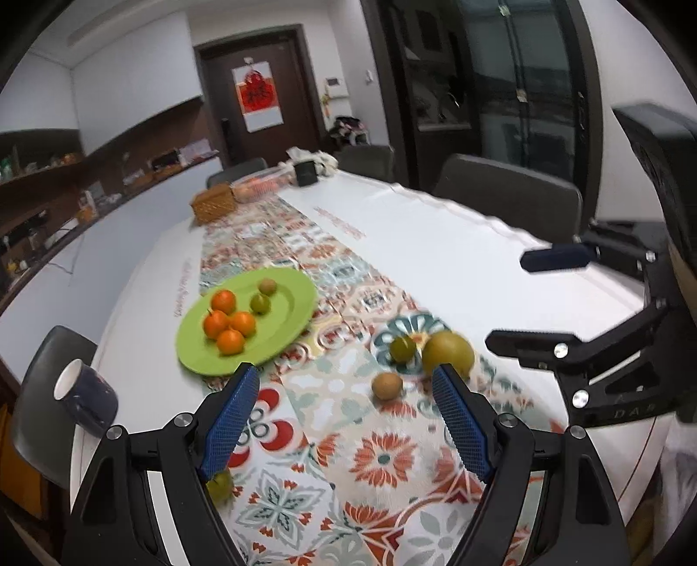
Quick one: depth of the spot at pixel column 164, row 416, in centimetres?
approx. 25.2 cm
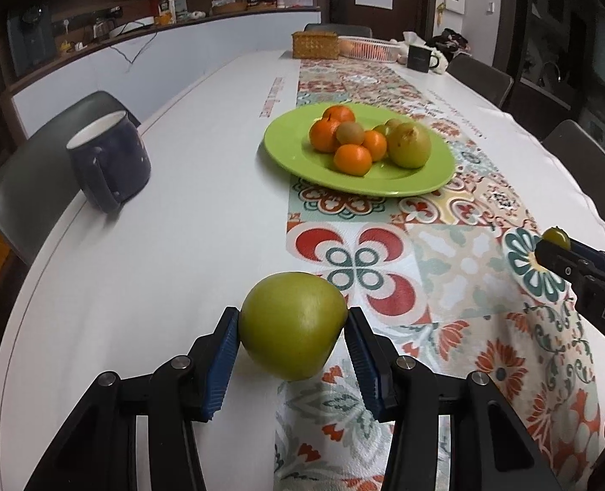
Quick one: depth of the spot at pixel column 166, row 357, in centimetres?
approx. 13.9 cm
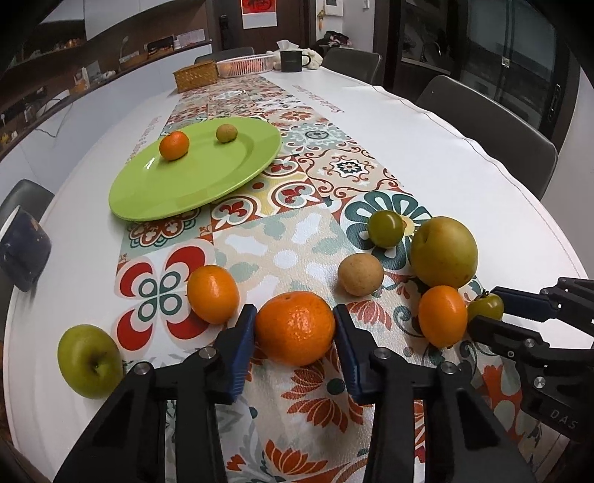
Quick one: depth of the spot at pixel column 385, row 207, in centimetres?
approx. 19.2 cm
